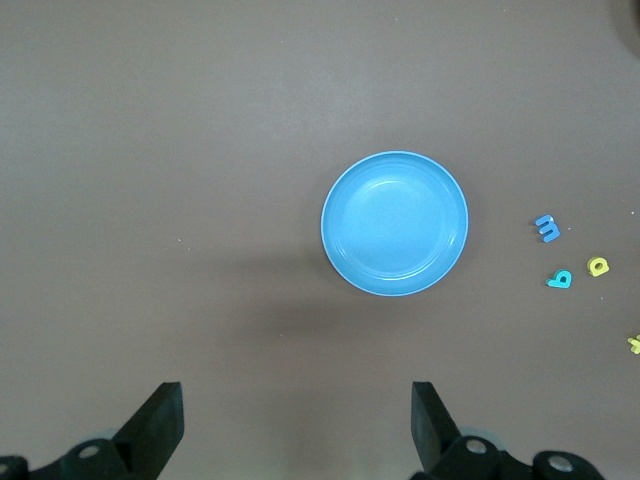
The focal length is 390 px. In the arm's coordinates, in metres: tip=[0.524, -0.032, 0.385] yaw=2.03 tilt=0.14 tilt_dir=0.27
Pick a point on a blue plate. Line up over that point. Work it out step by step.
Blue plate: at (394, 225)
Spot straight below the gripper: (322, 230)
Gap right in the picture ≈ 0.099 m
Gap up in the picture ≈ 0.001 m
Picture right, in the arm's axes = (cos(yaw), sin(yaw)) = (cos(2.03), sin(2.03)) = (-0.443, 0.896)
Picture up, in the arm's axes = (-sin(yaw), cos(yaw)) = (-0.896, -0.443)
Move = gap right × picture right + gap up × picture up = 0.099 × (-0.443, 0.896) + 0.001 × (-0.896, -0.443) = (-0.045, 0.088) m
New position = tip + move = (0.524, -0.032) + (-0.045, 0.088) = (0.479, 0.056) m
Distance to move = √((-0.045)² + 0.088²) = 0.099 m
Lined up already (within 0.02 m)? 0.099 ≥ 0.02, so no
